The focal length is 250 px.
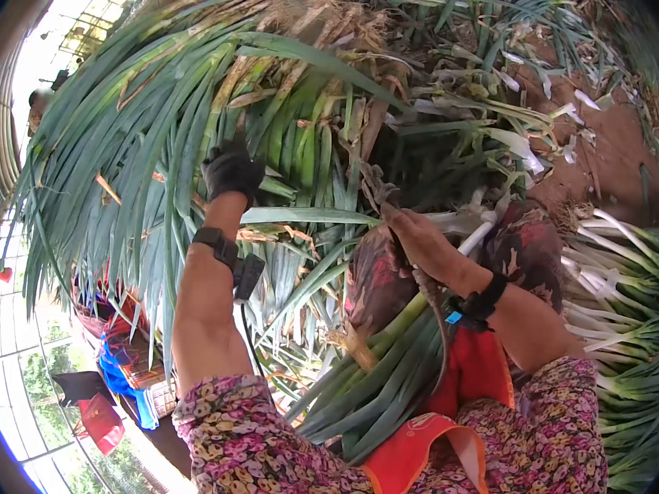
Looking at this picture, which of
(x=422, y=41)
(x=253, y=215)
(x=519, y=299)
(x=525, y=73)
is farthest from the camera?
(x=422, y=41)

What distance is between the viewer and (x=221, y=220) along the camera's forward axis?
318 mm

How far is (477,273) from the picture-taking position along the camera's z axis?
0.812ft

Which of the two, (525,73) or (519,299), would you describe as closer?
(519,299)

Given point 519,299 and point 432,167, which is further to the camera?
point 432,167

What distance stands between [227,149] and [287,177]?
0.153m

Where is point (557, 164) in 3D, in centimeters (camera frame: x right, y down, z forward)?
(71.0, -26.4, 51.9)

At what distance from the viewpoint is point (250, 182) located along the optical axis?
0.360 m

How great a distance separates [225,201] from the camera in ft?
1.056

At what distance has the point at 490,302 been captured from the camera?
0.238m

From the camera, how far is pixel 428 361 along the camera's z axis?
32.5 cm

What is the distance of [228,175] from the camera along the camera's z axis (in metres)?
0.349

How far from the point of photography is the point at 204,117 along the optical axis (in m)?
0.409

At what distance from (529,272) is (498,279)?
0.187 ft

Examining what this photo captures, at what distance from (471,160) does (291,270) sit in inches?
21.85

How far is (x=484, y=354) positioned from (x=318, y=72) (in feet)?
2.039

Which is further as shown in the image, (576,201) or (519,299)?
(576,201)

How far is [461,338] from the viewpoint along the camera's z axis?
350 mm

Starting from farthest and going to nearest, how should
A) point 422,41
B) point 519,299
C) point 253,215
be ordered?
point 422,41 > point 253,215 > point 519,299

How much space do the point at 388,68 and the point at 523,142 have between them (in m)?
0.440

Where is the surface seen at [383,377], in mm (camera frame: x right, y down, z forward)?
(74, 181, 312)

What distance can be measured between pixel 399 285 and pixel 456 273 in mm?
142

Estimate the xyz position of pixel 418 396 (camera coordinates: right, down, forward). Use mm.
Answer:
(121, 209, 293)
